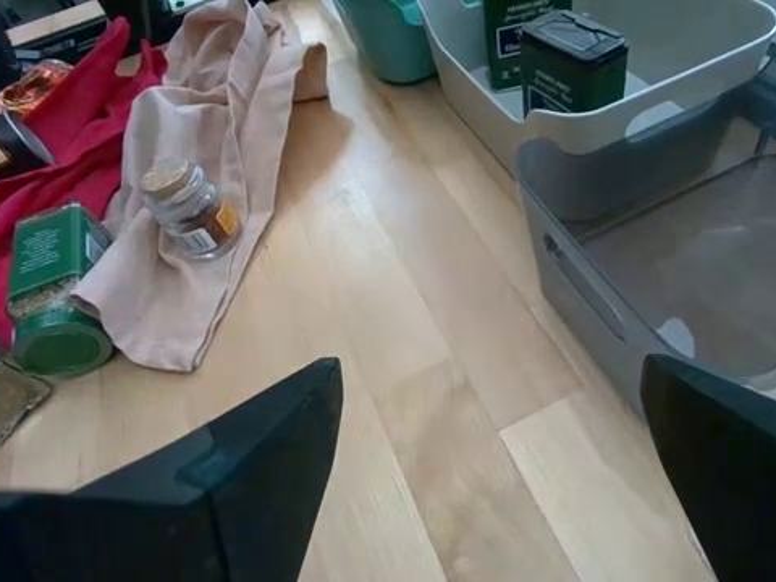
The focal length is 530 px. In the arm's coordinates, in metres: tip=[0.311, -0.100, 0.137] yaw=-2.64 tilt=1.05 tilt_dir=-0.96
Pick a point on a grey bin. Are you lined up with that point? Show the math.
Grey bin: pixel (767, 243)
Going straight down, the gripper lands at: (528, 546)
Error right in the picture ≈ 0.142 m
Error up in the picture ≈ 0.144 m
Picture right, in the arm's axes = (cos(yaw), sin(yaw)) = (cos(-2.64), sin(-2.64)) = (-0.877, -0.481)
Picture up, in the arm's axes = (-sin(yaw), cos(yaw)) = (0.481, -0.877)
Move = error right * picture right + error up * picture up = 0.142 * (-0.877, -0.481) + 0.144 * (0.481, -0.877) = (-0.055, -0.195) m
New position = tip + move = (0.311, -0.100) + (-0.055, -0.195) = (0.256, -0.295) m
Distance to move = sqrt((-0.055)^2 + (-0.195)^2) = 0.203 m
Lined up (within 0.02 m)? 0.203 >= 0.02, so no
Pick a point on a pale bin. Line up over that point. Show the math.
Pale bin: pixel (686, 47)
Going straight down, the gripper lands at: (528, 546)
Error right in the picture ≈ 0.129 m
Error up in the picture ≈ 0.274 m
Picture right, in the arm's axes = (cos(yaw), sin(yaw)) = (cos(-2.64), sin(-2.64)) = (-0.877, -0.481)
Picture up, in the arm's axes = (-sin(yaw), cos(yaw)) = (0.481, -0.877)
Move = error right * picture right + error up * picture up = 0.129 * (-0.877, -0.481) + 0.274 * (0.481, -0.877) = (0.019, -0.302) m
New position = tip + move = (0.311, -0.100) + (0.019, -0.302) = (0.330, -0.402) m
Distance to move = sqrt(0.019^2 + (-0.302)^2) = 0.303 m
Lined up before moving (within 0.02 m)? 0.303 >= 0.02, so no
